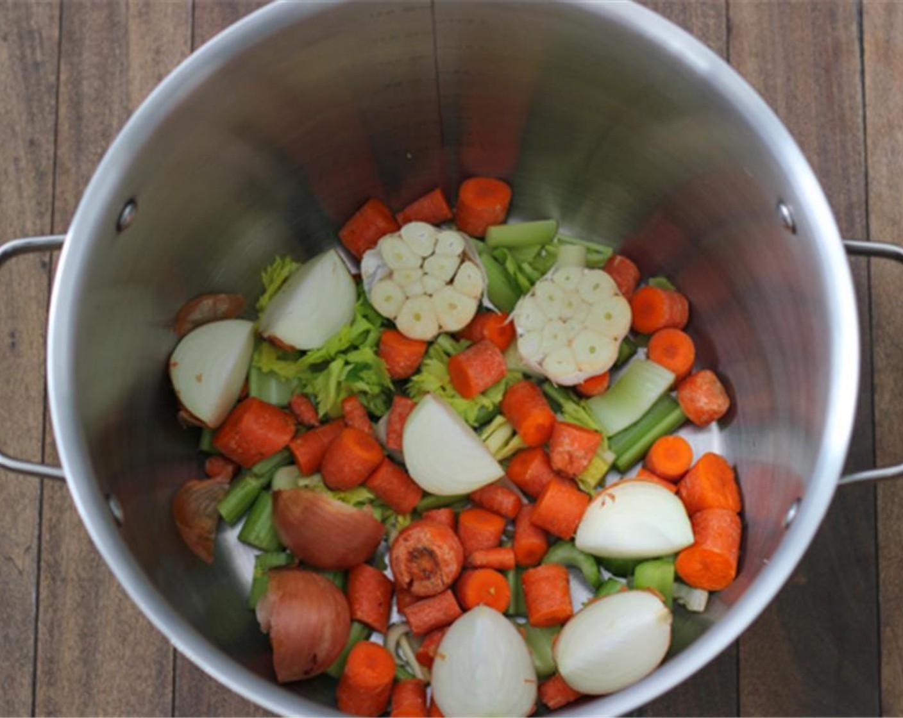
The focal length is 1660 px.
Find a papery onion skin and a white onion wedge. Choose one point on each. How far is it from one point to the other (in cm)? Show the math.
Papery onion skin: pixel (325, 528), depth ≈ 97.4 cm
White onion wedge: pixel (212, 368), depth ≈ 99.4 cm
Offset in the image plane ≈ 11.7 cm
Depth offset = 99.4 - 97.4 = 2.0 cm
Total distance = √(offset in the image plane² + depth offset²) = √(11.7² + 2.0²) = 11.9 cm
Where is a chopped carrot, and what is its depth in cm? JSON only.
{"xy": [254, 432], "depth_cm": 100.8}
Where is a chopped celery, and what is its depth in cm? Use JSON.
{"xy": [630, 395], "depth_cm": 102.5}
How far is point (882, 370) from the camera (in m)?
1.085
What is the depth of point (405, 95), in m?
0.994
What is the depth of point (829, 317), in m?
0.873
